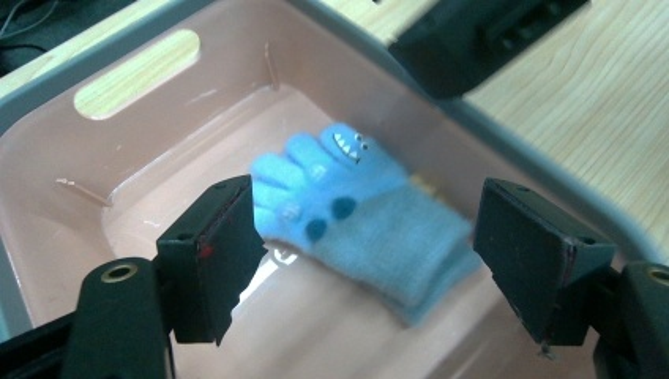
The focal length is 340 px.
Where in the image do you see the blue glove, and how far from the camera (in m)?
(358,210), 0.186 m

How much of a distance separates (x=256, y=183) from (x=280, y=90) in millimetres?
92

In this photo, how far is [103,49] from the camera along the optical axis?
0.611 ft

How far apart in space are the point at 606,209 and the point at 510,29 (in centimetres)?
8.7

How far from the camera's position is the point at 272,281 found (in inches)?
8.02

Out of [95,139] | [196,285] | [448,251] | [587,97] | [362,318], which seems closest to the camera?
[196,285]

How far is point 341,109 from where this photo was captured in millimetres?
229

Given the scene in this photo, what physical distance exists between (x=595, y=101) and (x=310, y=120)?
20.3 cm

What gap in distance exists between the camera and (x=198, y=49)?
0.22 m

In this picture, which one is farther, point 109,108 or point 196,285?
point 109,108

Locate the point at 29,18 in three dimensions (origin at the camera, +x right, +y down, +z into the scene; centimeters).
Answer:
(-121.0, -68.1, 135.5)

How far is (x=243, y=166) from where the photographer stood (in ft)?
0.80

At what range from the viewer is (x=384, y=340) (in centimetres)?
18.3

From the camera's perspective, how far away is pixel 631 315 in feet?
0.19

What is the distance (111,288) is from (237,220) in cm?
3.1

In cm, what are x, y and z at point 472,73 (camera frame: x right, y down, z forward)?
(3.5, -2.9, 8.6)

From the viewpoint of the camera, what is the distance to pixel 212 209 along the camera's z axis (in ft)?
0.26

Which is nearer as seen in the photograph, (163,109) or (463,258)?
(463,258)
